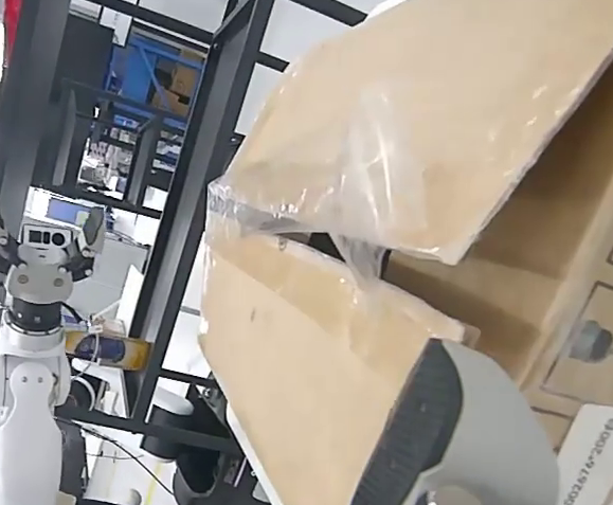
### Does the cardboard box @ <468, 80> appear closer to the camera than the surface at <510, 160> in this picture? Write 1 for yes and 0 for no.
0

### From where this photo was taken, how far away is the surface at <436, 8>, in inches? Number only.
9.7

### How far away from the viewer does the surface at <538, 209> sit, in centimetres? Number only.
17.2

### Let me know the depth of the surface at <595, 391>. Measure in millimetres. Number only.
170

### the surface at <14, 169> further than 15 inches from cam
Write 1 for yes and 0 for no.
1

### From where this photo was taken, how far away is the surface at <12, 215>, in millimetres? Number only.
823

